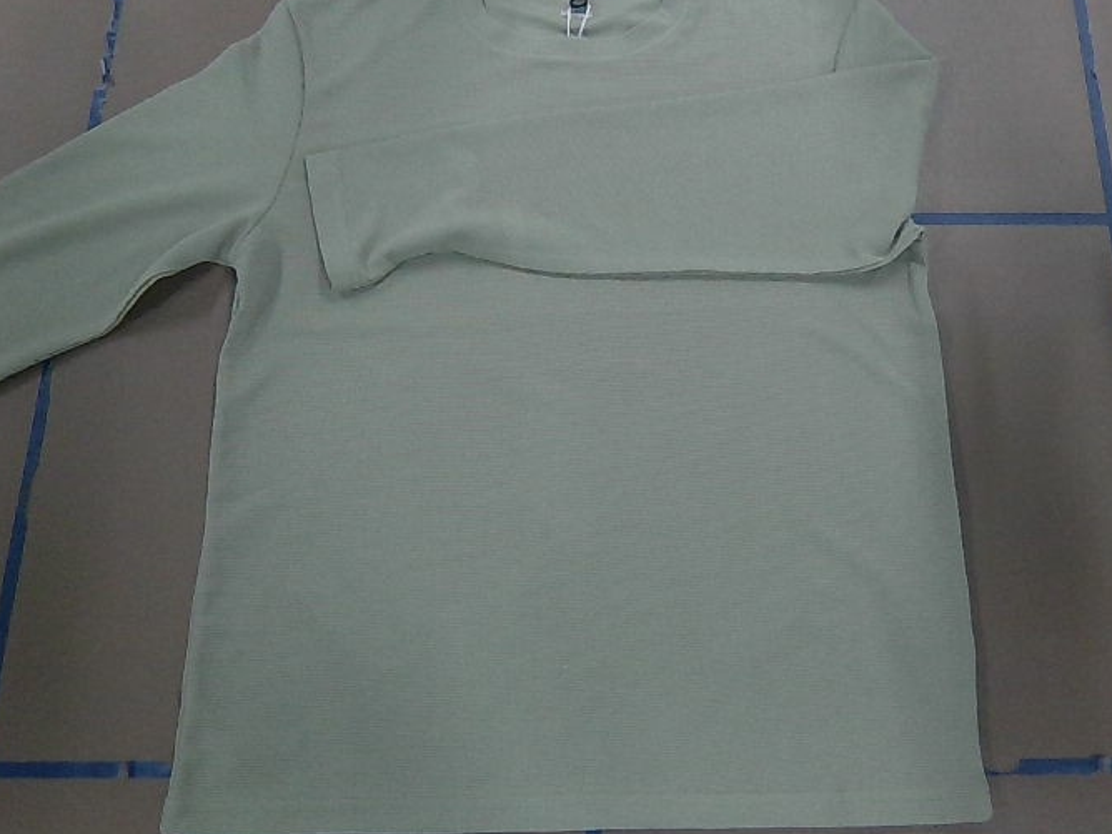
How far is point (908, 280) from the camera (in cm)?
87.7
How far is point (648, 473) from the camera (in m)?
0.825
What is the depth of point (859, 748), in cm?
76.0
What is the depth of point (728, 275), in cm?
88.2
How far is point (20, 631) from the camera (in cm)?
78.6
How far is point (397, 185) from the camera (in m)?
0.900
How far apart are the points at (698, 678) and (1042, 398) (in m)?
0.325
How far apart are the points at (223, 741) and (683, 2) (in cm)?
66.2
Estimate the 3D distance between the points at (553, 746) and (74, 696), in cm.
31.7
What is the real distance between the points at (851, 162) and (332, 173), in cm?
40.3
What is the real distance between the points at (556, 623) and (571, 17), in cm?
49.1
